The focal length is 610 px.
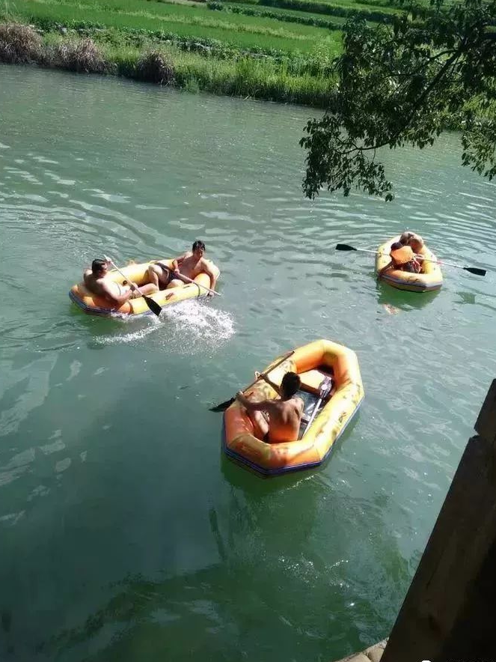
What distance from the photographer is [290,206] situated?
13.4 m

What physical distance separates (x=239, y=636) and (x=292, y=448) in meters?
1.81

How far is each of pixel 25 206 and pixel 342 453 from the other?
7.83 meters

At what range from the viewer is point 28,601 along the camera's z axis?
4204 mm

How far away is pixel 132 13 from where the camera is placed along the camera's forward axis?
31.5 metres

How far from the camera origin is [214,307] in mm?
8729

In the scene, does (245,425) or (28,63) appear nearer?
(245,425)

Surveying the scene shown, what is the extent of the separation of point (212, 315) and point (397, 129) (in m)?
3.98

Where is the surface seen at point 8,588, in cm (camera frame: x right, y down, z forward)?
(-168, 180, 428)

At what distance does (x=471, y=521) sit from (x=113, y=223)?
9.91 metres

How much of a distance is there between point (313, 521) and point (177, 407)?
6.46 feet

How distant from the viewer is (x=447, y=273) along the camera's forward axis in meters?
11.1

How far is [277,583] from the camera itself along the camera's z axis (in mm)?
4619

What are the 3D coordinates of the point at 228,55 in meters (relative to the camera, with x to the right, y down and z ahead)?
(-0.87, -12.38, 27.12)

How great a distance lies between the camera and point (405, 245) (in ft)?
35.7

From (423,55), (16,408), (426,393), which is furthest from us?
(426,393)

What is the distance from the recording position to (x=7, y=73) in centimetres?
2255

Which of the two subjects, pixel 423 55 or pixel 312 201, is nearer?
pixel 423 55

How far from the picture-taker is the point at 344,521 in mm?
5343

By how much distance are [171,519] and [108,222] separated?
7.14m

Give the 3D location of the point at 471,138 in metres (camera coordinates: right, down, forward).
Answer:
(2.24, -1.92, 6.11)

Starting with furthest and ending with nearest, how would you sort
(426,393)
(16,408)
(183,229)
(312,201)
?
(312,201) > (183,229) > (426,393) > (16,408)
